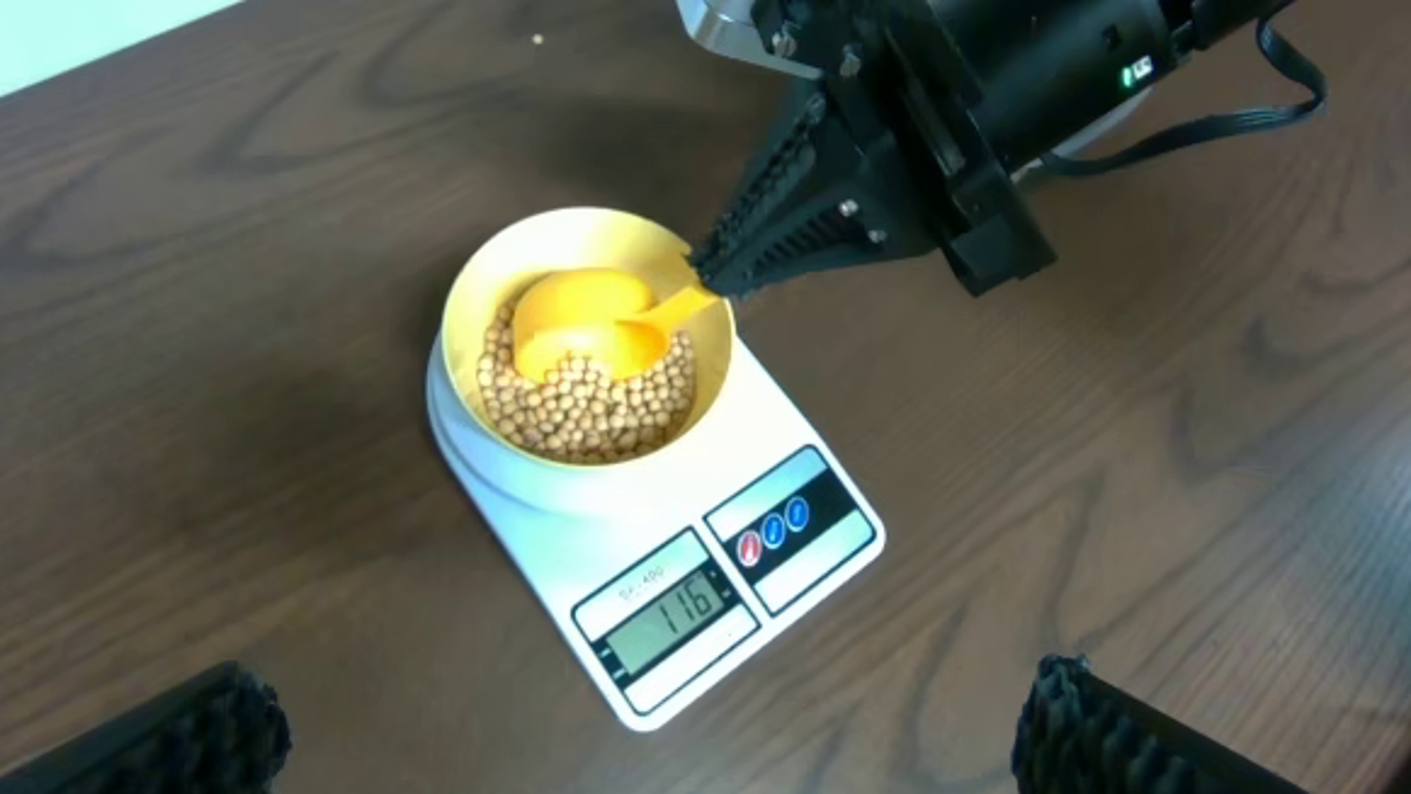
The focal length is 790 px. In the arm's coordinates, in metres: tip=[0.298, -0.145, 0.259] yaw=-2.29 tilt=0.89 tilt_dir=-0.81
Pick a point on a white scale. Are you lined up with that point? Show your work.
White scale: pixel (676, 581)
Where the gripper would land if it went straight down: (587, 773)
Offset right in the picture ≈ 0.036 m
Offset up in the picture ≈ 0.078 m
Picture right, in the arm's axes = (cos(yaw), sin(yaw)) = (cos(-2.29), sin(-2.29)) = (-0.659, -0.752)
Picture up, in the arm's axes = (-sin(yaw), cos(yaw)) = (0.752, -0.659)
Move = offset right * picture right + offset up * picture up = 0.036 * (-0.659, -0.752) + 0.078 * (0.752, -0.659) = (0.035, -0.078) m
New position = tip + move = (0.298, -0.145) + (0.035, -0.078) = (0.333, -0.223) m
Length of the move = sqrt(0.035^2 + (-0.078)^2) = 0.085 m
Lined up (within 0.02 m)? 0.085 >= 0.02, so no
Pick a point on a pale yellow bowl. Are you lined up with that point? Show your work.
Pale yellow bowl: pixel (567, 239)
Where the gripper would land if it went straight down: (587, 773)
Offset right in the picture ≈ -0.019 m
Offset up in the picture ≈ 0.213 m
Picture right, in the arm's axes = (cos(yaw), sin(yaw)) = (cos(-2.29), sin(-2.29)) = (-0.659, -0.752)
Picture up, in the arm's axes = (-sin(yaw), cos(yaw)) = (0.752, -0.659)
Move = offset right * picture right + offset up * picture up = -0.019 * (-0.659, -0.752) + 0.213 * (0.752, -0.659) = (0.173, -0.126) m
New position = tip + move = (0.298, -0.145) + (0.173, -0.126) = (0.471, -0.271) m
Length of the move = sqrt(0.173^2 + (-0.126)^2) = 0.214 m
Lined up (within 0.02 m)? 0.214 >= 0.02, so no
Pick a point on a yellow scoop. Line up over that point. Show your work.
Yellow scoop: pixel (588, 312)
Where the gripper would land if it went straight down: (587, 773)
Offset right in the picture ≈ -0.009 m
Offset up in the picture ≈ 0.168 m
Picture right, in the arm's axes = (cos(yaw), sin(yaw)) = (cos(-2.29), sin(-2.29)) = (-0.659, -0.752)
Picture up, in the arm's axes = (-sin(yaw), cos(yaw)) = (0.752, -0.659)
Move = offset right * picture right + offset up * picture up = -0.009 * (-0.659, -0.752) + 0.168 * (0.752, -0.659) = (0.132, -0.104) m
New position = tip + move = (0.298, -0.145) + (0.132, -0.104) = (0.430, -0.249) m
Length of the move = sqrt(0.132^2 + (-0.104)^2) = 0.168 m
Lined up before the move (within 0.02 m)? 0.168 >= 0.02, so no
